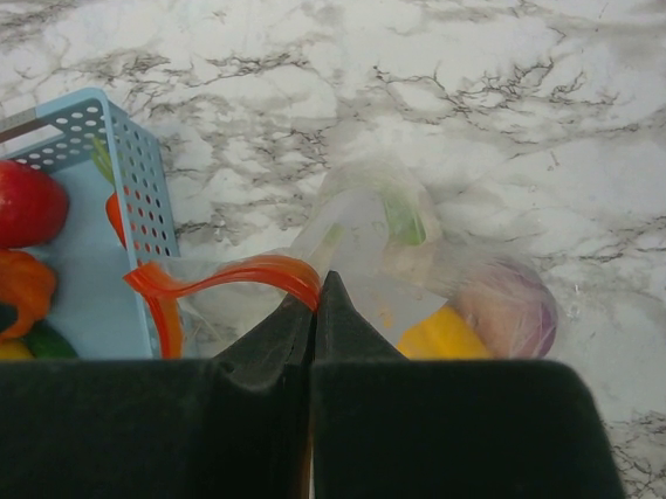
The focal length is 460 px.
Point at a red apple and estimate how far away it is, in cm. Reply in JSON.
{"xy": [15, 207], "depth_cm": 38.2}
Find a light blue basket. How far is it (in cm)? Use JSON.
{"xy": [104, 318], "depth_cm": 41.8}
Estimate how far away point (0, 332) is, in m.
0.346
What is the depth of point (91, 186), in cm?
44.2
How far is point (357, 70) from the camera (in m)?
0.411
